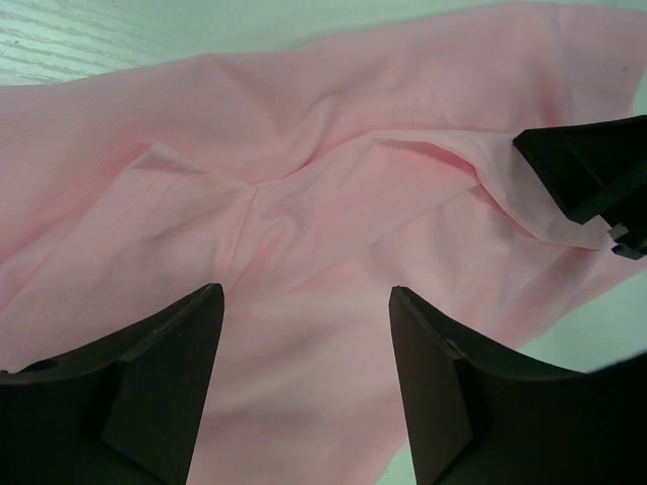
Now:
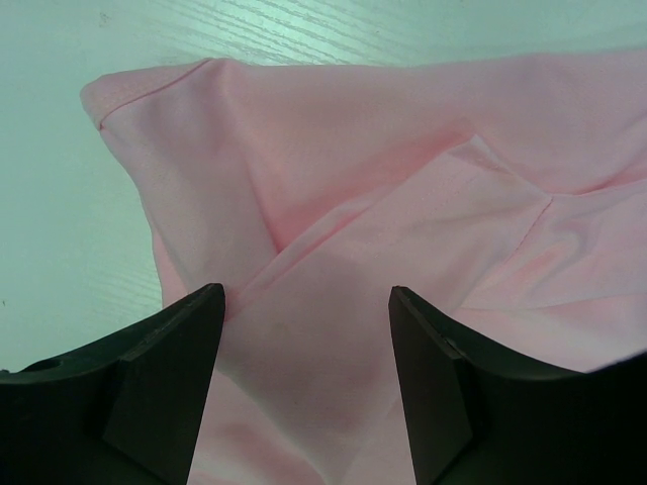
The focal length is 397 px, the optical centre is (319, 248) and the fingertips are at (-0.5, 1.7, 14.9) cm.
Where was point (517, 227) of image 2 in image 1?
[230, 224]
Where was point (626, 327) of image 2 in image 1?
[362, 281]
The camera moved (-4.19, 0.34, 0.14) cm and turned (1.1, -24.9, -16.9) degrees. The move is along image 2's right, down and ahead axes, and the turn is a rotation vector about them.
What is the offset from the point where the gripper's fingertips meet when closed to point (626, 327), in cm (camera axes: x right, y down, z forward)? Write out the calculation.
In image 1: (362, 281)
Lens distortion: small
Without the rotation = (362, 281) rotated by (-1.1, 24.9, 16.9) degrees = (540, 335)
Disparity in x = 540 - 626 = -86 px
Pixels from centre = 540 - 319 = 221 px
Depth = (focal length * move right - pixels from centre * move ahead) / disparity = (397 * (-4.19) - 221 * 0.14) / (-86) = (-1663.43 - 30.94) / (-86) = -1694.37 / (-86) = 19.7 cm
Right of the camera ~ 15.5 cm
Down from the camera ~ 4.0 cm
From the fingertips = (right, down, depth) - fingertips = (15.5, 4.0, 19.7) - (-0.5, 1.7, 14.9) = (16.0, 2.3, 4.8) cm
Would closing now pinch that exact spot? no
